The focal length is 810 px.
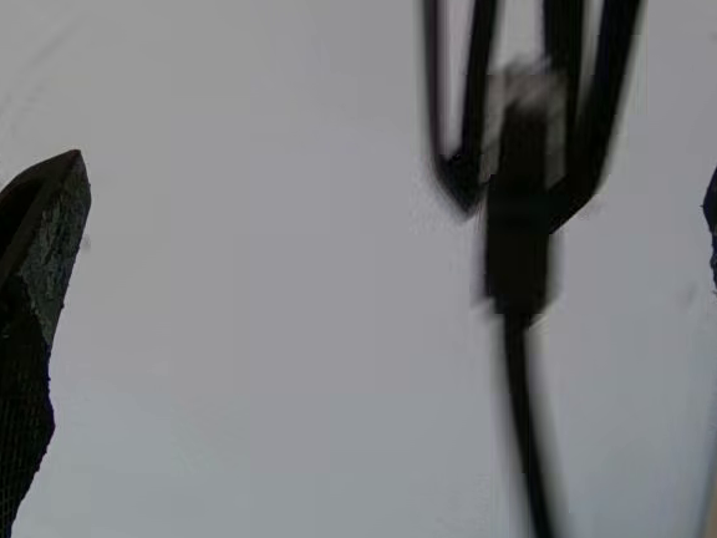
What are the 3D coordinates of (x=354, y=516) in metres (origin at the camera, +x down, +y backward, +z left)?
(0.106, -0.357, 0.002)

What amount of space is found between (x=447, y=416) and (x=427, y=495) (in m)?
0.036

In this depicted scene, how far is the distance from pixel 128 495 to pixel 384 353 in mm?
126

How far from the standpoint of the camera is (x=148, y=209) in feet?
1.189

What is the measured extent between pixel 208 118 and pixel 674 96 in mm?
257

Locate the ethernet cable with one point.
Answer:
(519, 268)

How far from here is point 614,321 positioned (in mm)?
413

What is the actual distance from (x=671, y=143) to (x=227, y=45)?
244 millimetres

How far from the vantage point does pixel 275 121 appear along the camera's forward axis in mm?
387

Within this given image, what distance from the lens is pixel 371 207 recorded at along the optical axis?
0.391 m

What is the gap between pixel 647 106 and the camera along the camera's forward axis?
0.444m

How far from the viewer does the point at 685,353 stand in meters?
0.422

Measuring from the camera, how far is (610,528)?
39.3cm

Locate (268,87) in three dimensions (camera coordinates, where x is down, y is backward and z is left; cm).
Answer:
(-8.9, -39.0, 4.5)

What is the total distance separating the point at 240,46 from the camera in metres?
0.391
